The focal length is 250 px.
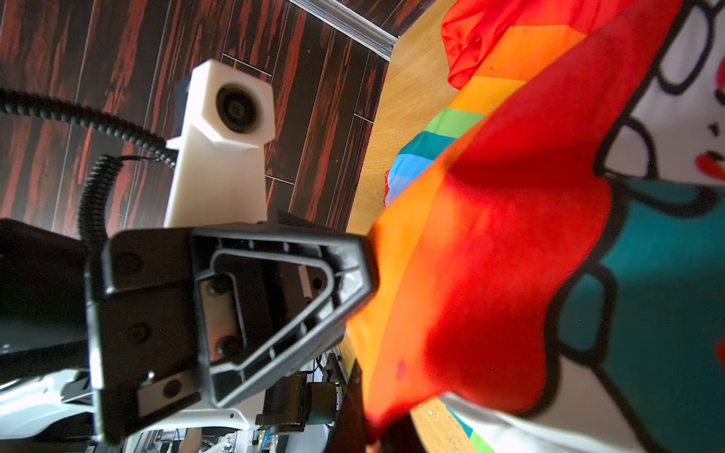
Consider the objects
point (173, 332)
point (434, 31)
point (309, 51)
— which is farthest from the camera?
point (309, 51)

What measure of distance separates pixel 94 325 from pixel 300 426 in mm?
459

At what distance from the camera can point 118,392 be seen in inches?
3.35

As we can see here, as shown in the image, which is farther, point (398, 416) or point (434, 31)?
point (434, 31)

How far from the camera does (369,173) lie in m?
0.62

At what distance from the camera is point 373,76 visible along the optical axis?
0.73m

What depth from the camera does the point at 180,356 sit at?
95 millimetres

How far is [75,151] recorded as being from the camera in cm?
52.3

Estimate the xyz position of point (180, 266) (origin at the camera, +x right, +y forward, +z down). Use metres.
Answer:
(-0.073, 0.097, 0.015)

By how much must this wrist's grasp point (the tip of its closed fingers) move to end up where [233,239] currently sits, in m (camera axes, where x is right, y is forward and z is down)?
(-0.052, 0.003, -0.045)

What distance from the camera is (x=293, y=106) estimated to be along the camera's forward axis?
666 mm

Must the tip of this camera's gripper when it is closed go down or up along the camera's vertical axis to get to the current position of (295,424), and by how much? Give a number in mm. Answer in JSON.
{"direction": "down", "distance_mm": 266}

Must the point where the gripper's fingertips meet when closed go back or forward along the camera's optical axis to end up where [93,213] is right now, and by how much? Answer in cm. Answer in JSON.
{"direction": "forward", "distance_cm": 3.8}

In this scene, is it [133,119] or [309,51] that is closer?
[133,119]

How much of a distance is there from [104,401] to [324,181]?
66.8 cm

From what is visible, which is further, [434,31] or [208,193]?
[434,31]

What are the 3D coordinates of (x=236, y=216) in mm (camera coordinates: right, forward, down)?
(-70, 134, -3)

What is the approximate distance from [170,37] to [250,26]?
0.561ft

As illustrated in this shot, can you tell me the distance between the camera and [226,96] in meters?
0.12

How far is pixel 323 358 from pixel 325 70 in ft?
2.24

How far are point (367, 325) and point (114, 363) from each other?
0.09m

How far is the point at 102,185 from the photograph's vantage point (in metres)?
0.14

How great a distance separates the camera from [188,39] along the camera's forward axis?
56.5 cm

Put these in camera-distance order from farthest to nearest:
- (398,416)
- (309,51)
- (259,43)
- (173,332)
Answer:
(309,51) → (259,43) → (173,332) → (398,416)

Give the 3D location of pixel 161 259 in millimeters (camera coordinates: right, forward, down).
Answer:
(-77, 94, 13)

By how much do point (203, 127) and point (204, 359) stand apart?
92mm

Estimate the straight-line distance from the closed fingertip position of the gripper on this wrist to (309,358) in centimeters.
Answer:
2.5
